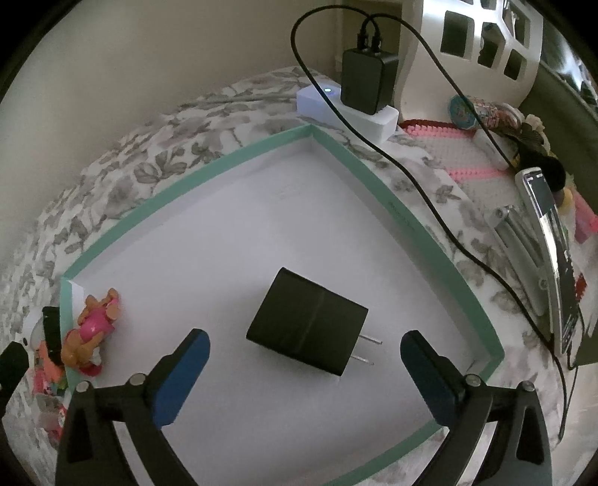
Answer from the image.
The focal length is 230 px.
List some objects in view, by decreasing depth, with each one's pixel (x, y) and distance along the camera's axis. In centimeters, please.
- white power strip: [377, 128]; 19.2 cm
- white tray: [205, 252]; 16.1 cm
- black power adapter: [298, 318]; 11.1 cm

